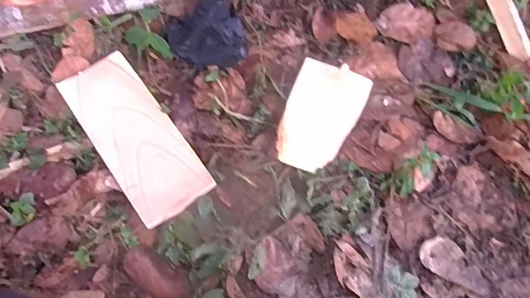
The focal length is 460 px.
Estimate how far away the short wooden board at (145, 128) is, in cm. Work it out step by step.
Edge pixels: (89, 66), (183, 211)
Actual size ≈ 28.2 cm
Apparent size = sqrt((183 - 89)^2 + (211 - 66)^2) = 173 px
Depth = focal length * actual size / apparent size = 460 * 28.2 / 173 = 75.0 cm
